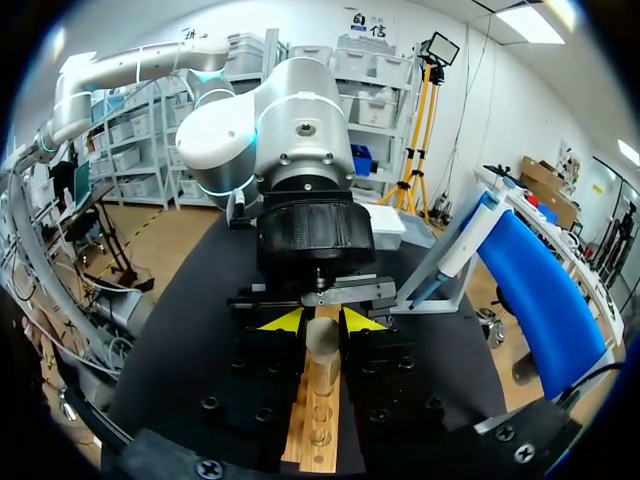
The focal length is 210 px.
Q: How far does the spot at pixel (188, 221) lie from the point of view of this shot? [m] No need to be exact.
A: 1.9
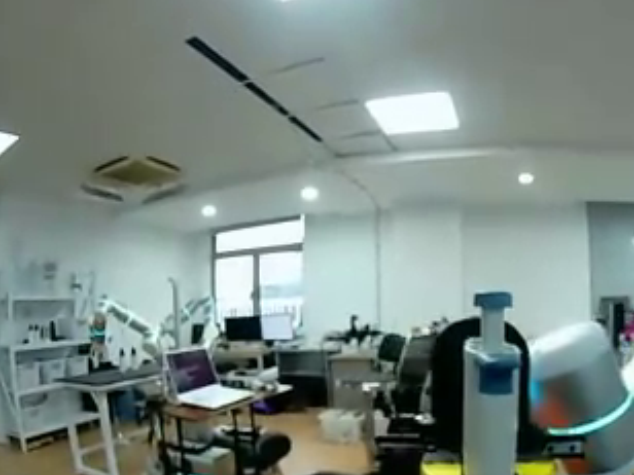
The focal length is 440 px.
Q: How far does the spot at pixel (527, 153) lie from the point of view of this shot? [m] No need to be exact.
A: 3.5
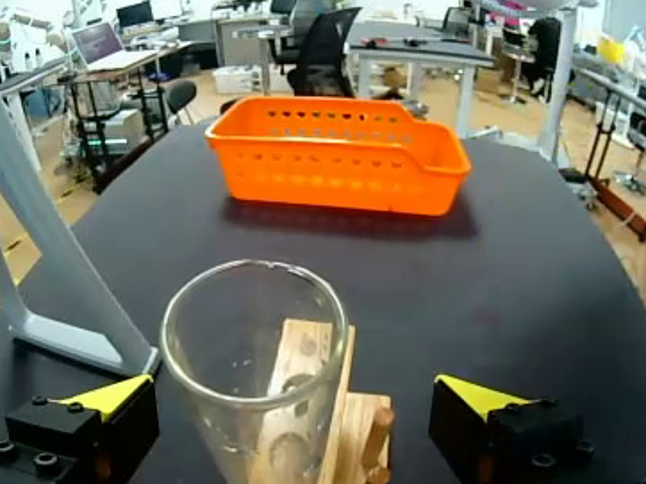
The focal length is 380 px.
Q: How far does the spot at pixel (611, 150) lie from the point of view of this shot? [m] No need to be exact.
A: 2.8
